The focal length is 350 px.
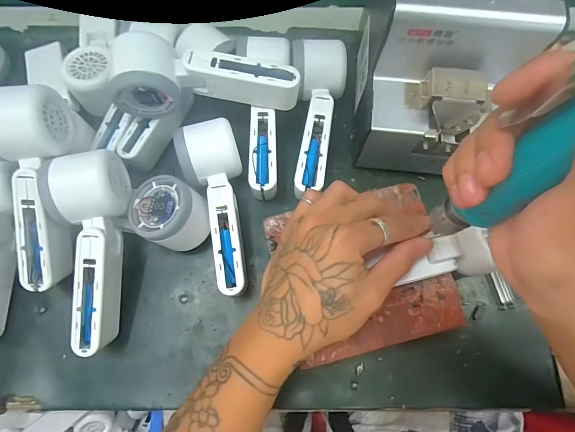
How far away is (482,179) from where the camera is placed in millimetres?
174

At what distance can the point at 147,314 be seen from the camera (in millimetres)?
328

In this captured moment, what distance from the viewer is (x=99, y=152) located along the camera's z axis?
28.7 cm

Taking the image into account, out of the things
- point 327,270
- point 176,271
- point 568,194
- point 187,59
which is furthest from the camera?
point 176,271

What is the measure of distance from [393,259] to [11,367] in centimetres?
34.0

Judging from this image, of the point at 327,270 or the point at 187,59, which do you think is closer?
the point at 327,270

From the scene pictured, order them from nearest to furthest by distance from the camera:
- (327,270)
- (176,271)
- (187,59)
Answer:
(327,270), (187,59), (176,271)

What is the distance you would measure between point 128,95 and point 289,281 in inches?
8.64

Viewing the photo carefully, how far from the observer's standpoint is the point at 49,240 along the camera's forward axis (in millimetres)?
296

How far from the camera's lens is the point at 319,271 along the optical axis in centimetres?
23.1

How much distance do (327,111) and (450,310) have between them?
21.1cm

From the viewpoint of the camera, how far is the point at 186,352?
0.318m

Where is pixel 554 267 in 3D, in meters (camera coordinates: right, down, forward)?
(0.124, 0.024, 0.163)

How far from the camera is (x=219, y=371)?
0.245 meters

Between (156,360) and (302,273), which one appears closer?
(302,273)

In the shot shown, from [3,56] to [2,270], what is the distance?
0.254 meters

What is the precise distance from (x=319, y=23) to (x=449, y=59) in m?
0.181

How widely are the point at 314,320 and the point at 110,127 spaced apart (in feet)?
0.884

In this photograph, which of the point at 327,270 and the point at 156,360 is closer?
the point at 327,270

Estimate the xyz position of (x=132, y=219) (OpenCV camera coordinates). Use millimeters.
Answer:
(-134, 3, 305)

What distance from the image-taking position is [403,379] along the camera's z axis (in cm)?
31.2

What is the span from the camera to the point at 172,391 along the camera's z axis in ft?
1.005

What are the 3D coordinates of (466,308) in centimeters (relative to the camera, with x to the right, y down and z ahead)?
(16.9, 8.8, 33.2)
